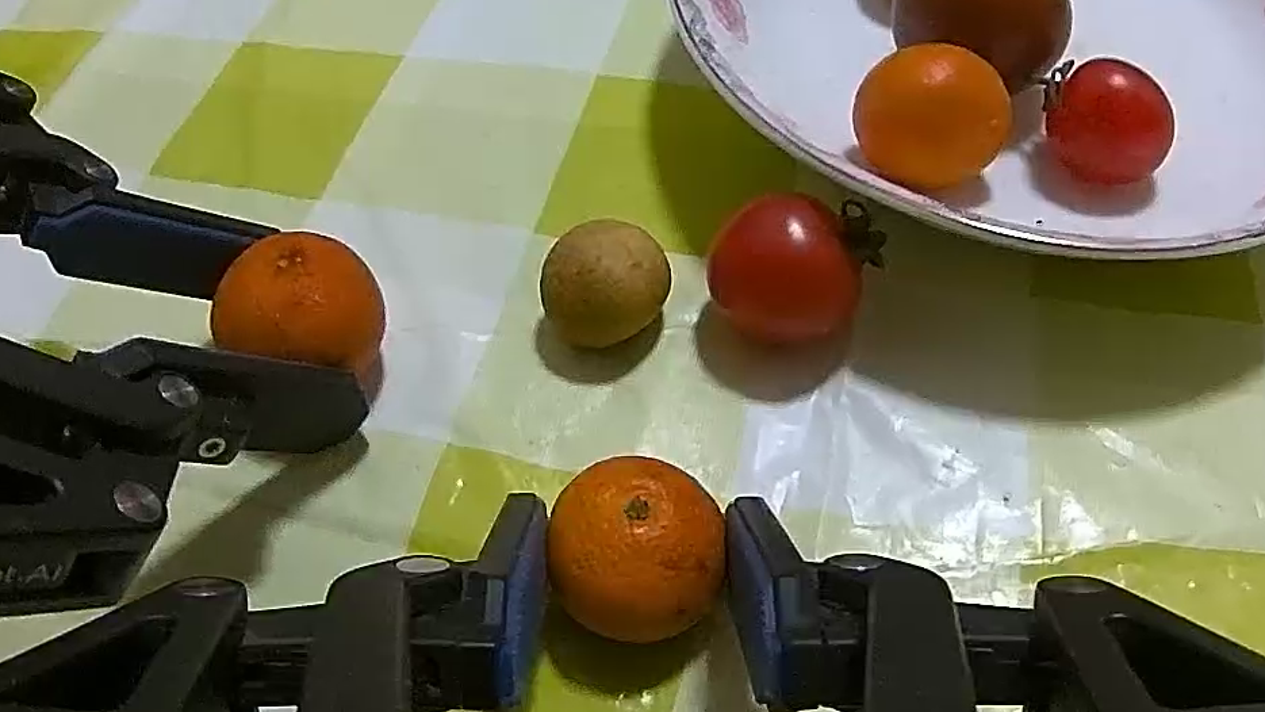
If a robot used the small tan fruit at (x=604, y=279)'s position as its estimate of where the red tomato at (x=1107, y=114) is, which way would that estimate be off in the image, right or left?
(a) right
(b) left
b
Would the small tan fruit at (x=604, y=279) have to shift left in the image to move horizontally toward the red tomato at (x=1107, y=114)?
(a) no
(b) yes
a
